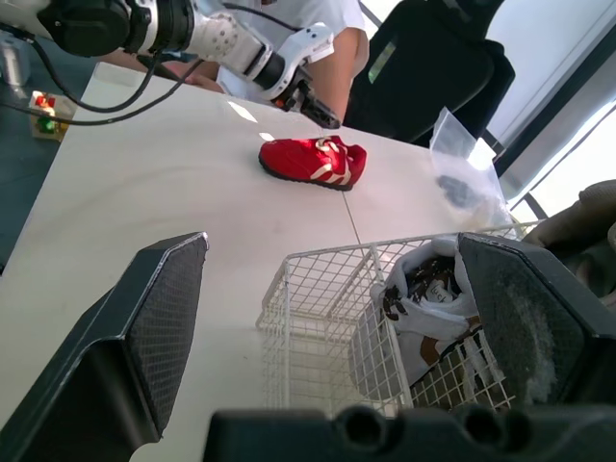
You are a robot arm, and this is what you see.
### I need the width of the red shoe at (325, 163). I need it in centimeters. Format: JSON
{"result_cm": 6.6}

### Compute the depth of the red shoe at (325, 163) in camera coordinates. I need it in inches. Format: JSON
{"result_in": 22.0}

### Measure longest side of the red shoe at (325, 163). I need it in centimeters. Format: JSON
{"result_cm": 15.8}

